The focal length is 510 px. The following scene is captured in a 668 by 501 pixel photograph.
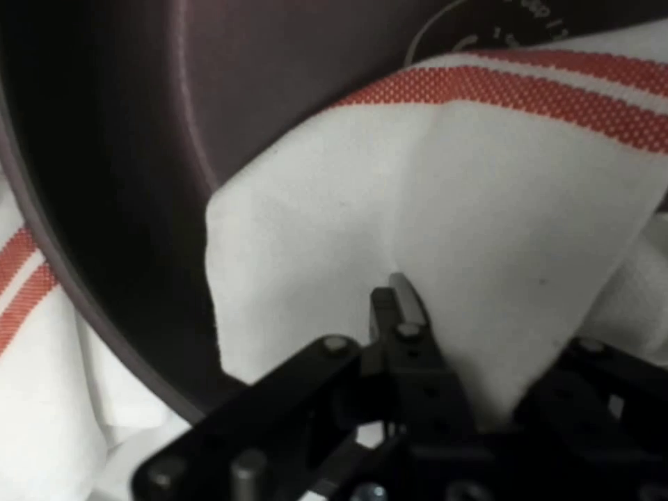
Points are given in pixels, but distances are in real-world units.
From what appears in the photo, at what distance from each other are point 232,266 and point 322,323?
0.115ft

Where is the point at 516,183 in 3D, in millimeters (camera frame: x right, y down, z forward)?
(47, -17, 133)

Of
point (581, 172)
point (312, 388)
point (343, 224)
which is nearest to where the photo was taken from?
point (312, 388)

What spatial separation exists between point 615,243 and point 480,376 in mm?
46

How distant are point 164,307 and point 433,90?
10.6 cm

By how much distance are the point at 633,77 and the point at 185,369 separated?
14.6cm

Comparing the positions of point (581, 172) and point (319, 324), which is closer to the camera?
point (581, 172)

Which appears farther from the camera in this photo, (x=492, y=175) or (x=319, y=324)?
(x=319, y=324)

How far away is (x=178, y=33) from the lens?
0.556ft

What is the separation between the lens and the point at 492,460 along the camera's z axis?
0.08 metres

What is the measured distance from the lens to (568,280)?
0.12 m

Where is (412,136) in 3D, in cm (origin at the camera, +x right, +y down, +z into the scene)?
(2.4, -3.4, 15.4)

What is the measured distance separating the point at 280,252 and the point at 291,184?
0.02m

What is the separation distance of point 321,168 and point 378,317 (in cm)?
5.1

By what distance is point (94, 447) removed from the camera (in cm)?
23.6

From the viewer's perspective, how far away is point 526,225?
129 mm

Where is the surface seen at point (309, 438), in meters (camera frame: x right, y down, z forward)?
(-0.005, 0.040, 0.108)

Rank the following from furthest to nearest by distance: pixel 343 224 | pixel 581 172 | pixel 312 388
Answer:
pixel 343 224 → pixel 581 172 → pixel 312 388

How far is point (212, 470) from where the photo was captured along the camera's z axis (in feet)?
0.27

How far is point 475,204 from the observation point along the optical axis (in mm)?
136

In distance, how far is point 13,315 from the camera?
0.21 m

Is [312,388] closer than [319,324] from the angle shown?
Yes

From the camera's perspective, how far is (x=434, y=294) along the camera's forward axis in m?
0.14
